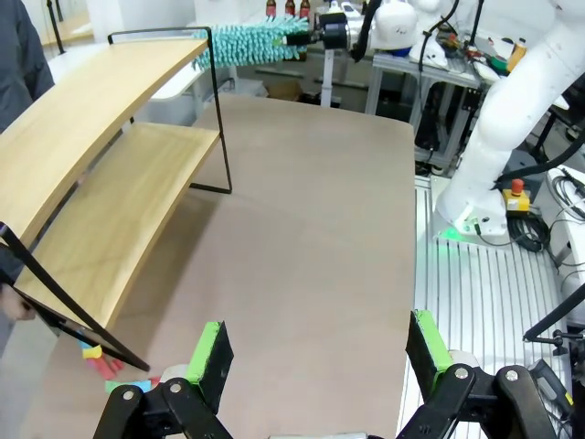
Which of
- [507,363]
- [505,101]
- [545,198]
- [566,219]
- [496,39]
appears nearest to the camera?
[505,101]

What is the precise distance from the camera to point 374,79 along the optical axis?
1.792 m

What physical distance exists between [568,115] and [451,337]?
7.872ft

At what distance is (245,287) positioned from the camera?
0.568 metres

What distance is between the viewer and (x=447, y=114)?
7.374 feet

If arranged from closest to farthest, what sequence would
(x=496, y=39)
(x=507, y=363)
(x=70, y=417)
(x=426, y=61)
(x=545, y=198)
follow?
(x=70, y=417)
(x=507, y=363)
(x=545, y=198)
(x=426, y=61)
(x=496, y=39)

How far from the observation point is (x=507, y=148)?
0.618 m

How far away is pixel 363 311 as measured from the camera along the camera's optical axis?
54.4cm

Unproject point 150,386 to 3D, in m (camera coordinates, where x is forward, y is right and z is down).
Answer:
(0.443, -0.227, 0.253)

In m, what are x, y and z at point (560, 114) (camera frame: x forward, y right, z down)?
(1.847, 2.026, -0.839)

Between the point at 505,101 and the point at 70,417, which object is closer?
the point at 70,417

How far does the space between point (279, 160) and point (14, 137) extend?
1.906 ft

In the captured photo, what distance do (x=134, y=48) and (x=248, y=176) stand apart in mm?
385

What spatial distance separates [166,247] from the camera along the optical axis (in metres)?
0.618

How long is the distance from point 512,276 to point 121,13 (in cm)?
209.9

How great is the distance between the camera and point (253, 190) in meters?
0.716

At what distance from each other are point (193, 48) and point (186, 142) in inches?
7.48

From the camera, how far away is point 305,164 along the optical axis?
0.775 m

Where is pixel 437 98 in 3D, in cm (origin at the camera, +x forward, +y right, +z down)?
(225.0, 108.4, -96.4)

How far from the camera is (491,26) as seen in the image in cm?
291.0

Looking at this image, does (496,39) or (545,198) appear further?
(496,39)

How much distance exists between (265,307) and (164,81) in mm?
381

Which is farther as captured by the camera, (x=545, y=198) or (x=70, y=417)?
(x=545, y=198)
